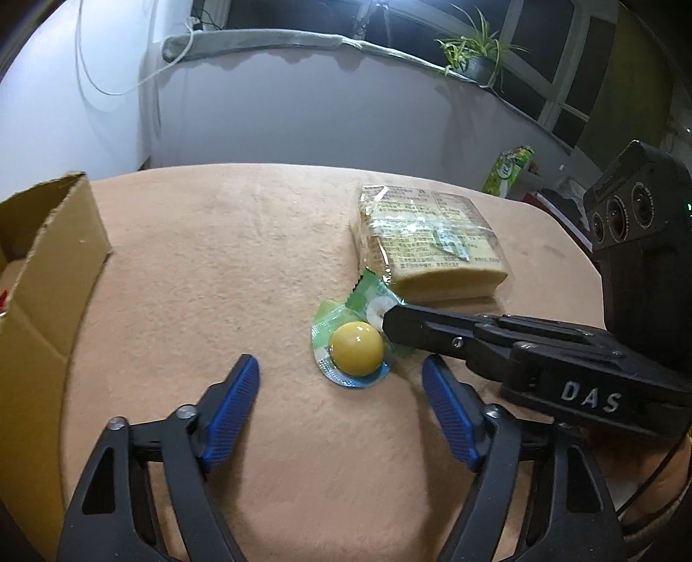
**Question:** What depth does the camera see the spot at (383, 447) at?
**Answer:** 4.2 inches

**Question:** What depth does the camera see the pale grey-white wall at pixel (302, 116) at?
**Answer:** 22.2 inches

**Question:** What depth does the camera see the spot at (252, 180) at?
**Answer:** 9.1 inches

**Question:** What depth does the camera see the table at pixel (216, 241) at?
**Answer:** 6.7 inches

